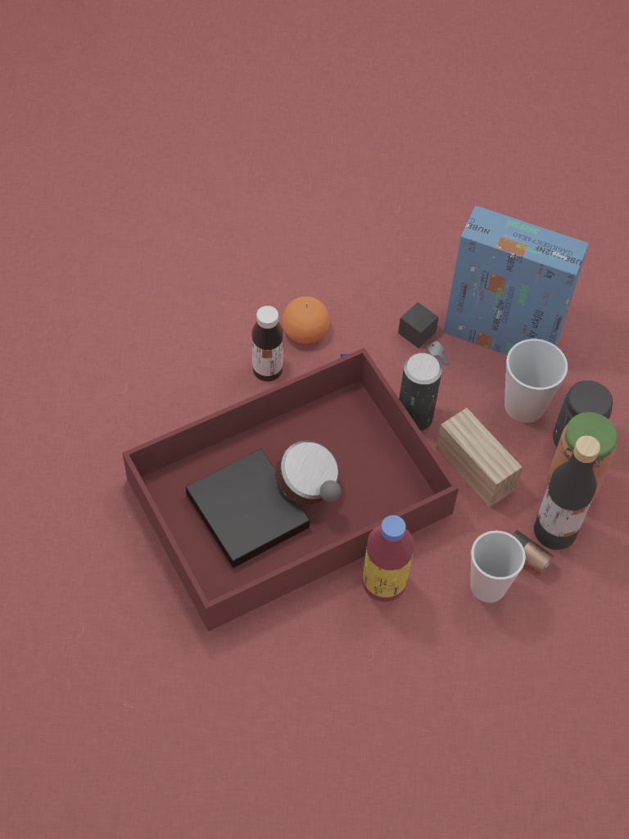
Could you check which is nearer to the camera, the key at (436,351) or the bottle at (387,560)?

Pretty sure it's the bottle.

Given the surface at (162,773) and the cube at (418,324), return the one farther from the camera.

It's the cube at (418,324).

the camera and the surface at (137,476) less than 0.97 m apart? Answer yes or no.

No

how far the bottle at (387,560) from the key at (436,351)
Roughly is fine.

They're about 0.4 m apart.

